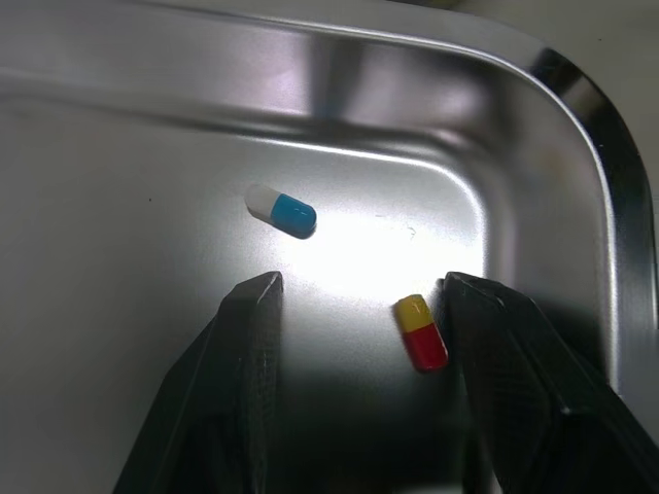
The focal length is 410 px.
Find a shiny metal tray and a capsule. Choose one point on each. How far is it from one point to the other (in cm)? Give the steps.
Shiny metal tray: at (443, 156), depth ≈ 11.1 cm
Capsule: at (293, 216), depth ≈ 10.2 cm
Difference in the image plane ≈ 4.3 cm
Depth difference = 11.1 − 10.2 = 0.9 cm
Straight-line distance = √(difference in the image plane² + depth difference²) = √(4.3² + 0.9²) = 4.4 cm
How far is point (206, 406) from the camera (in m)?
0.062
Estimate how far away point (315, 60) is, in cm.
9.9
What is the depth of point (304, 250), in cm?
10.6
